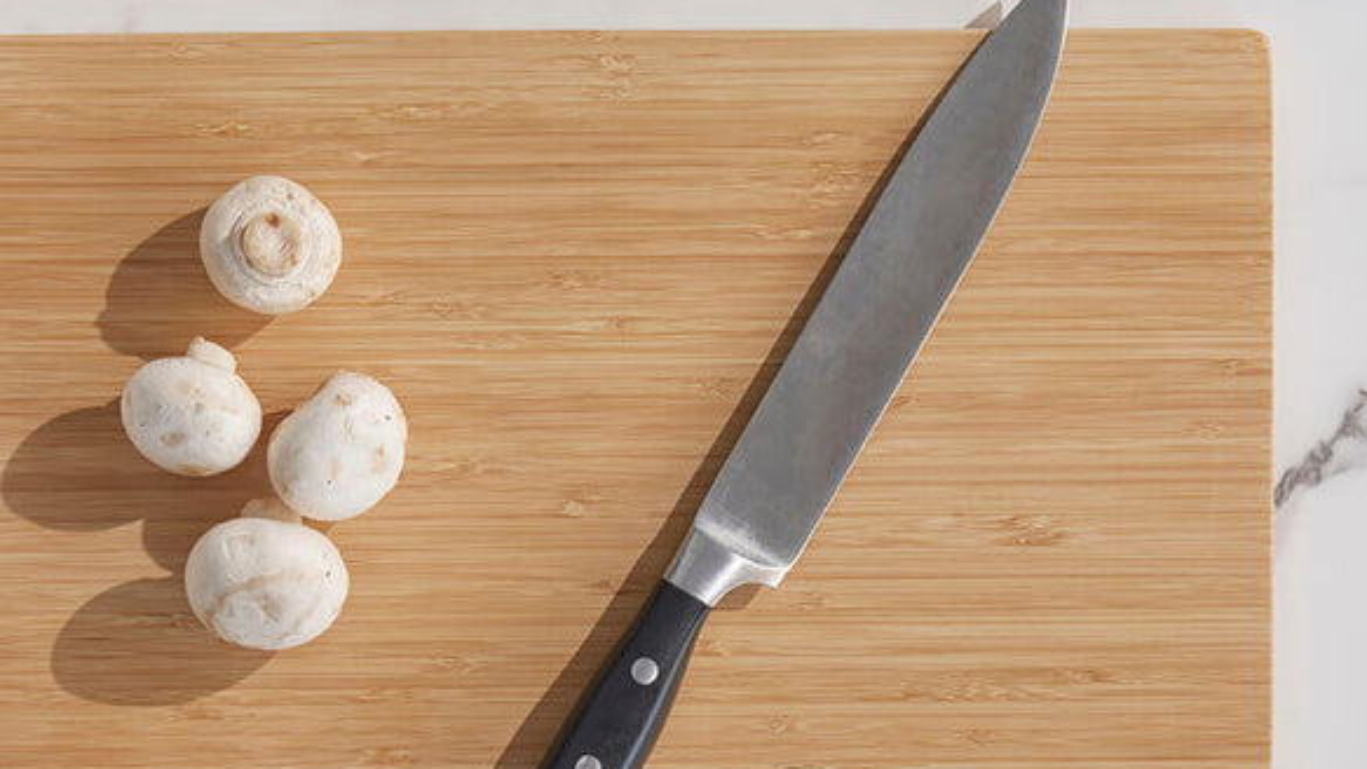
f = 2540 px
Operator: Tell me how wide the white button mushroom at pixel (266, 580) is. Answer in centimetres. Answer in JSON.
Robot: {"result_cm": 4.8}
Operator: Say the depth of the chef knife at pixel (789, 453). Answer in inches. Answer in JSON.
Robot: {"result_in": 30.3}
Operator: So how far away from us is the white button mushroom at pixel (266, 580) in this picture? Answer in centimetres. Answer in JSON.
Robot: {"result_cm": 73.8}
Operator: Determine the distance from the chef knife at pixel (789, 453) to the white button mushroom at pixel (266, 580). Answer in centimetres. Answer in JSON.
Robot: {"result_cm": 16.4}
